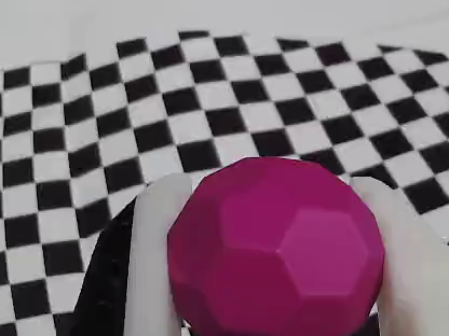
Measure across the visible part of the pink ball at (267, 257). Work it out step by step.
True size ~ 3.4 cm
Endpoints: (168, 257), (383, 257)
Size in pixels = 383 - 168 = 215 px
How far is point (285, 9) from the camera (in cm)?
40.0
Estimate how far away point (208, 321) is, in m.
0.083
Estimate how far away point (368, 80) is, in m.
0.349
